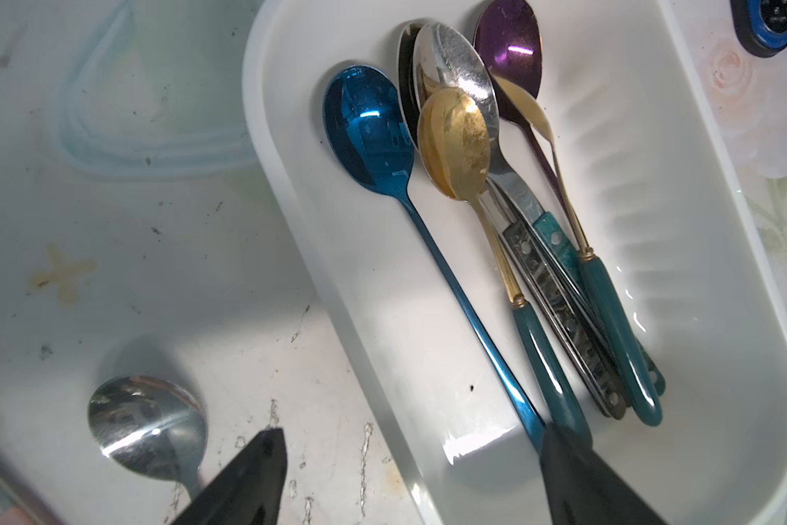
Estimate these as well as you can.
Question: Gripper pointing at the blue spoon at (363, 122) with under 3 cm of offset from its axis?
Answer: No.

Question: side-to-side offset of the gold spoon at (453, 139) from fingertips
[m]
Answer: Right: 0.016 m.

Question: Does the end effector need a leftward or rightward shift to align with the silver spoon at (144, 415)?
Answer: Left.

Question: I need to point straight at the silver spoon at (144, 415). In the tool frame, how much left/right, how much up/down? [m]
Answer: Left: 0.103 m, down: 0.032 m.

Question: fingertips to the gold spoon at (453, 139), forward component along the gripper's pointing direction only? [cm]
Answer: 8.9 cm.

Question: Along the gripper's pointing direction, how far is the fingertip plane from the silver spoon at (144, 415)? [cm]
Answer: 2.6 cm.

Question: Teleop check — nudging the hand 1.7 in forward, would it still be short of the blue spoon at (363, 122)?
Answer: Yes.

